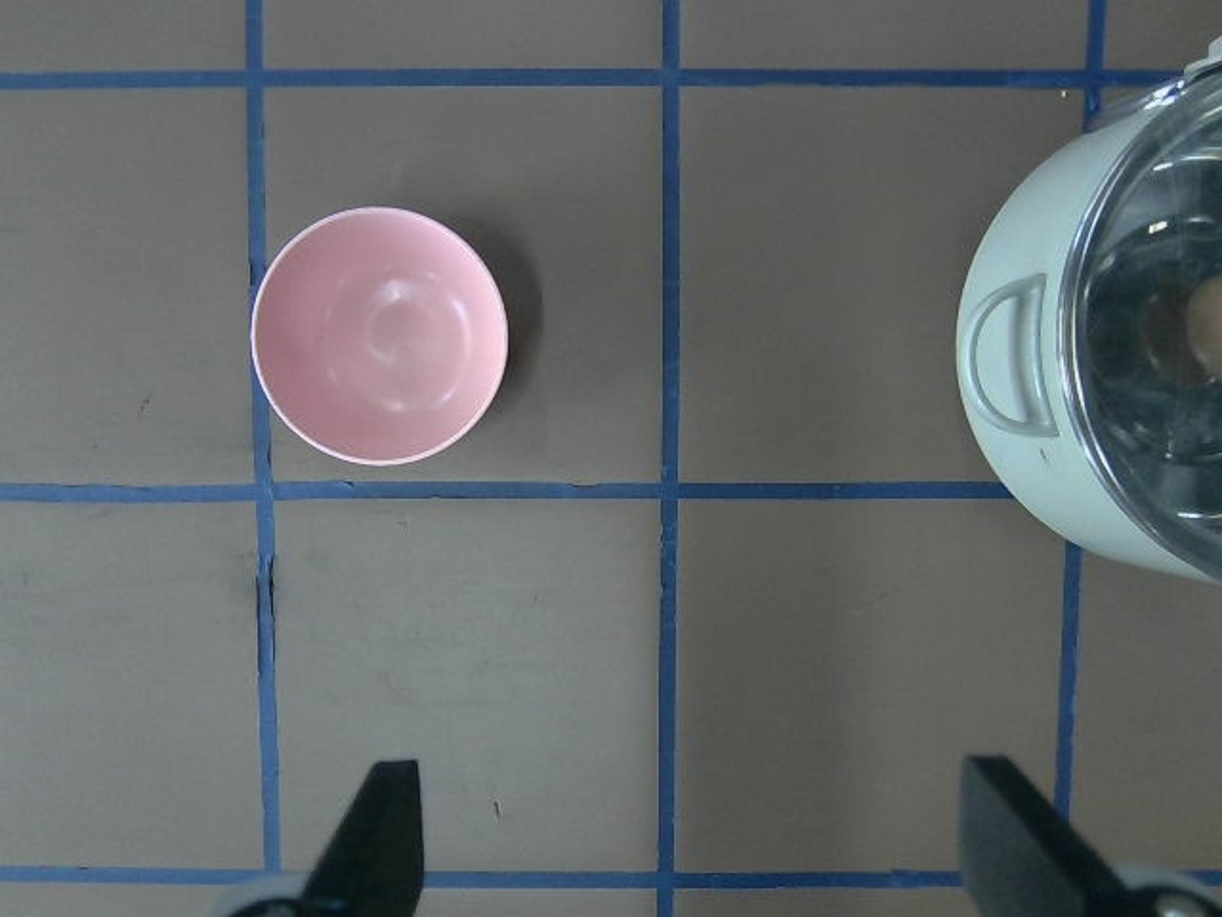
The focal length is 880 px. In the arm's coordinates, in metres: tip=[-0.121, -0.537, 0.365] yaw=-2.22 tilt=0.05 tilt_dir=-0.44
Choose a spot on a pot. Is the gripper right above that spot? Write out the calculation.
Pot: at (1022, 362)
Going straight down, the gripper lands at: (644, 526)
Error right in the picture ≈ 0.174 m
Error up in the picture ≈ 0.088 m
Picture right, in the arm's axes = (cos(yaw), sin(yaw)) = (cos(-2.22), sin(-2.22)) = (-0.605, -0.797)
Picture up, in the arm's axes = (-sin(yaw), cos(yaw)) = (0.797, -0.605)
Move = error right * picture right + error up * picture up = 0.174 * (-0.605, -0.797) + 0.088 * (0.797, -0.605) = (-0.035, -0.192) m
New position = tip + move = (-0.121, -0.537) + (-0.035, -0.192) = (-0.156, -0.729) m
Distance to move = sqrt((-0.035)^2 + (-0.192)^2) = 0.195 m
Lined up (within 0.02 m)? 0.195 >= 0.02, so no
